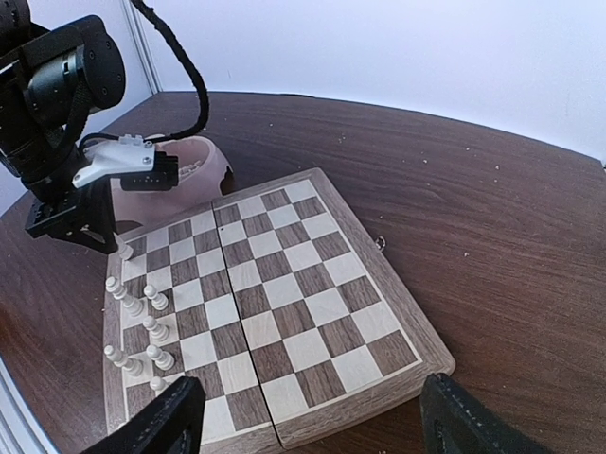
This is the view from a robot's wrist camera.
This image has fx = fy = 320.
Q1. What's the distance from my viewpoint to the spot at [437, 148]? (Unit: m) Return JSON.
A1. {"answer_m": 0.459}

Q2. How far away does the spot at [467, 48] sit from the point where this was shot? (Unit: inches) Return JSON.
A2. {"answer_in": 17.8}

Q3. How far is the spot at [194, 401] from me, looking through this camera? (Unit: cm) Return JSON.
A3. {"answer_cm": 8.3}

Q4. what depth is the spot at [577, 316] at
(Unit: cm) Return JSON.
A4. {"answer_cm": 23.9}

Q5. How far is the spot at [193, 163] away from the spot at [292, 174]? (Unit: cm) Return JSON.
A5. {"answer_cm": 17.5}

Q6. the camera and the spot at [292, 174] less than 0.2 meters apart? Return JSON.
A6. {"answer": false}

